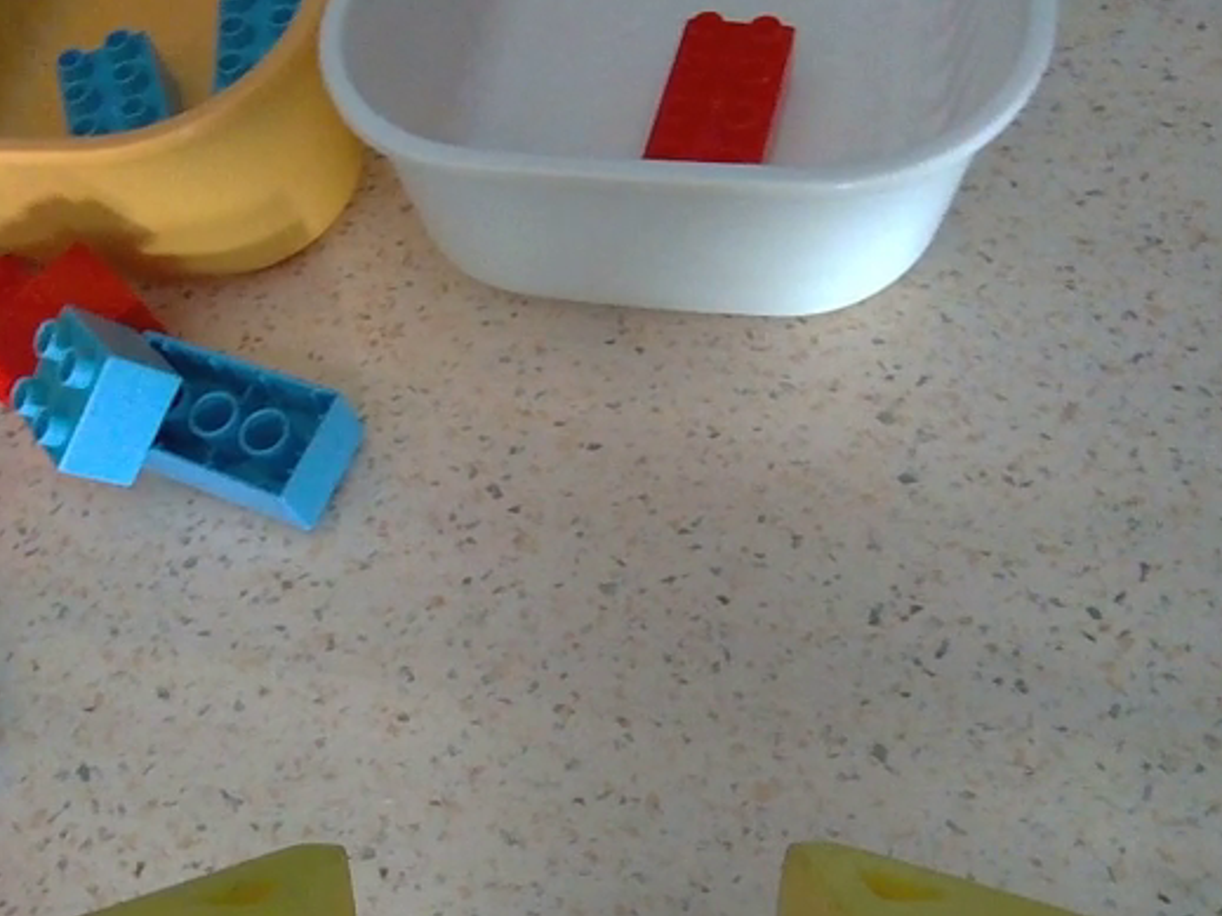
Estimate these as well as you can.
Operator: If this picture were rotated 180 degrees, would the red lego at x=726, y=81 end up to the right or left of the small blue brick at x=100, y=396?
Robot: left
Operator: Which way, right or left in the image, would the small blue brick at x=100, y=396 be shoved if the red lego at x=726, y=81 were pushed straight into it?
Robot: left
